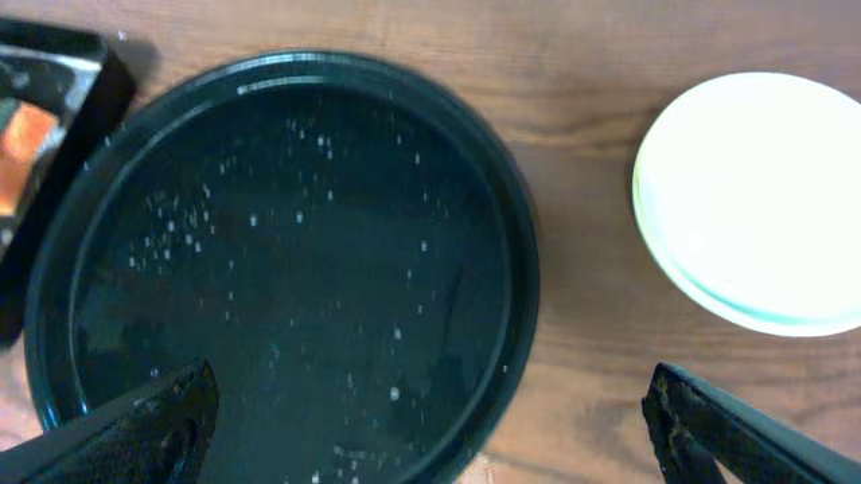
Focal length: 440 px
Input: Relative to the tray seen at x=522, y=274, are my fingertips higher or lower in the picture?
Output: The fingertips are lower in the picture.
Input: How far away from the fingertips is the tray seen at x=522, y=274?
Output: From the end effector fingertips to the tray seen at x=522, y=274 it is 0.219 m.
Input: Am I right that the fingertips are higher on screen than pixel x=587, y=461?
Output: Yes.
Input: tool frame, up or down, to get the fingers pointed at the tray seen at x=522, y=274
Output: For pointing at the tray seen at x=522, y=274, the required vertical shift in the tool frame is down.
